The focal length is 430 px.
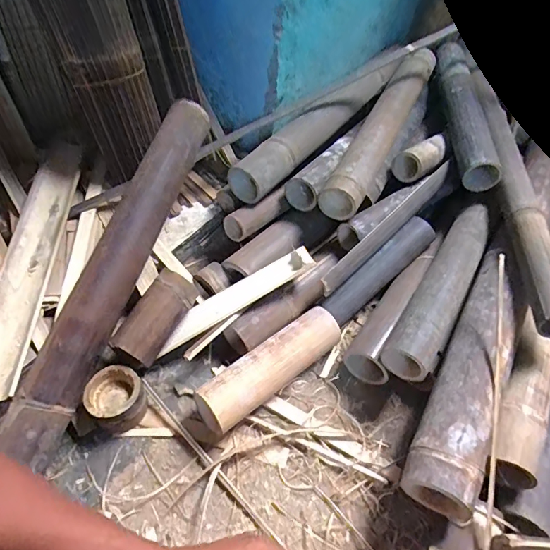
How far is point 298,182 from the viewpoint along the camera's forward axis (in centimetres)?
76.5

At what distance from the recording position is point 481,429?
1.698 ft

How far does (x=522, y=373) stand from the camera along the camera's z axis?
59.2 cm

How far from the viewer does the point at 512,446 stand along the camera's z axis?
1.741 feet

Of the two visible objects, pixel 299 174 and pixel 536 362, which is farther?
pixel 299 174

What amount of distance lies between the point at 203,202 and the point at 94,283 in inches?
11.72

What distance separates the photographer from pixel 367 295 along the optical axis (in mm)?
745

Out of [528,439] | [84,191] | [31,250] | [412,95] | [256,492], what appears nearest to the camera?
[528,439]

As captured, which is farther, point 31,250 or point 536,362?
point 31,250

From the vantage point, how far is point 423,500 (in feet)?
1.73

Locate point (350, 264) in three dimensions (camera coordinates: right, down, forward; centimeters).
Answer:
(12.3, -1.7, 70.8)

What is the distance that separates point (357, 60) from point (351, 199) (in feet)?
1.40

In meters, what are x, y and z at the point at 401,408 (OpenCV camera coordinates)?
(0.198, 0.209, 0.674)

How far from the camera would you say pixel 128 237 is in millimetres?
625

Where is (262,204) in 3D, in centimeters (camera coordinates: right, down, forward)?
(-2.2, -12.4, 75.5)

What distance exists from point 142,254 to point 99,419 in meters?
0.24

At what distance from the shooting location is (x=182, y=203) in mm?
825

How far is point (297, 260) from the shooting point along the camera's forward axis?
0.67m

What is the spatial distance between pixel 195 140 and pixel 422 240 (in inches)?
16.86

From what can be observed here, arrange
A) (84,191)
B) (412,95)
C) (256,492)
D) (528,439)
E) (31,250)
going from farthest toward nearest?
(412,95)
(84,191)
(31,250)
(256,492)
(528,439)

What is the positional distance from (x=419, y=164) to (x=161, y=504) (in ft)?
2.24

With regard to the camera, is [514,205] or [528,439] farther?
[514,205]

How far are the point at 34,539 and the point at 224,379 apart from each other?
0.983ft
